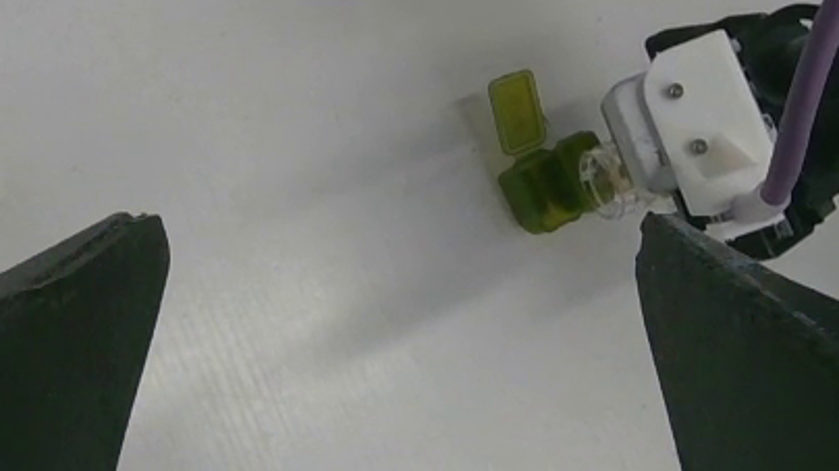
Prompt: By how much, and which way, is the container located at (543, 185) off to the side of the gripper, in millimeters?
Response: 73 millimeters right, roughly.

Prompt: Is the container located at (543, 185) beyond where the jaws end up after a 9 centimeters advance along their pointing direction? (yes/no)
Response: Yes.

